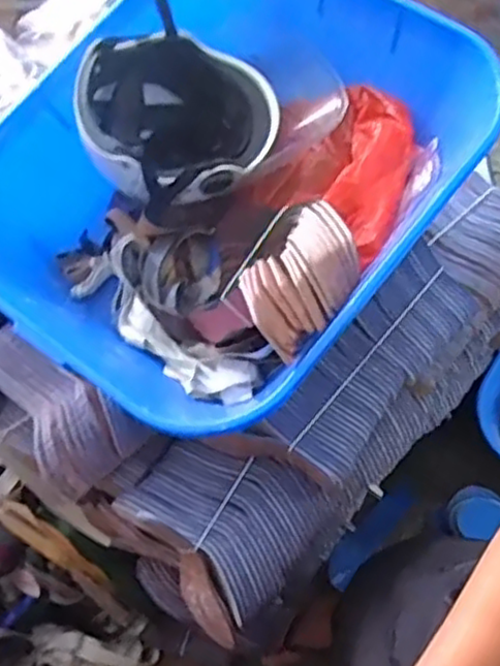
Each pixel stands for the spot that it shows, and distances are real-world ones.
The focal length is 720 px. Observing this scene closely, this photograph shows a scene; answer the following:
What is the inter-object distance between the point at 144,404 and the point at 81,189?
389 millimetres

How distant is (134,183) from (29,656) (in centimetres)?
90.7

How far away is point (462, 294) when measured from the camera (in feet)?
3.200

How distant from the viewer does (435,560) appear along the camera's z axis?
0.685 meters

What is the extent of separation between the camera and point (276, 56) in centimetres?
103.0

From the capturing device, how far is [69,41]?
1.576 meters

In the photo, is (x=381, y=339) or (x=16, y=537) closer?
(x=381, y=339)

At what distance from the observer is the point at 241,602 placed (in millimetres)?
887

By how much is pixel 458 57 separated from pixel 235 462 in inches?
23.22

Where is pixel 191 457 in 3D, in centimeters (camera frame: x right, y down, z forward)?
(-7.8, 17.1, 97.6)

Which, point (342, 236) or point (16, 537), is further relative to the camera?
point (16, 537)

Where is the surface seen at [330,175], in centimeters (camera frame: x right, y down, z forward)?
(10.8, -21.0, 96.5)

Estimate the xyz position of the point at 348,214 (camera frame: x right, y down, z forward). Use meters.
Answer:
(0.125, -0.148, 0.900)

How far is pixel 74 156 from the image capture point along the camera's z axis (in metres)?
1.015

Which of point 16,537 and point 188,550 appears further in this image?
point 16,537

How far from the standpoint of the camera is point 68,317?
0.919 metres

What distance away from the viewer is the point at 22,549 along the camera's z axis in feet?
3.724

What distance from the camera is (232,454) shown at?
95.8cm

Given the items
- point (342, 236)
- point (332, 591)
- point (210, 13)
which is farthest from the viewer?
point (332, 591)

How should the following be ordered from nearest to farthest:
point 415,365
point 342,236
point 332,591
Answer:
point 342,236, point 415,365, point 332,591

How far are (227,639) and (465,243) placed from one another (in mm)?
651

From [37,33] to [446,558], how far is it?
1.403 m

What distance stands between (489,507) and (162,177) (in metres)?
0.754
